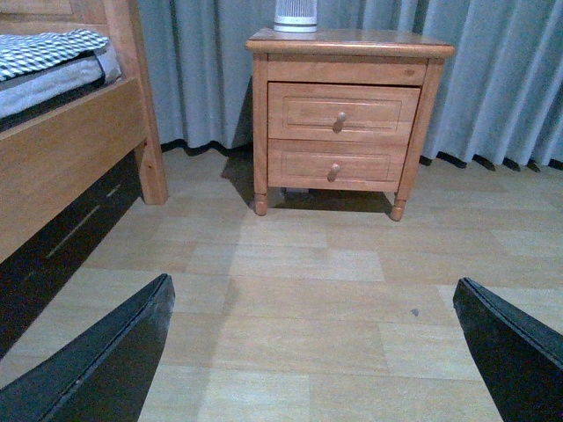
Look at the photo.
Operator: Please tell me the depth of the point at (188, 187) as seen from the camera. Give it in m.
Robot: 1.164 m
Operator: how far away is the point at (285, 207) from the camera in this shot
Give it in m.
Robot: 1.084 m
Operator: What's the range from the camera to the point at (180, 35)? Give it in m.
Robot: 1.121 m
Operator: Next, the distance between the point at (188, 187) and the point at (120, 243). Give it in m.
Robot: 0.331 m
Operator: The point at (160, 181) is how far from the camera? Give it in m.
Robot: 1.034 m
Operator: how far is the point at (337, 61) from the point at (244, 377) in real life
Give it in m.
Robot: 0.695 m
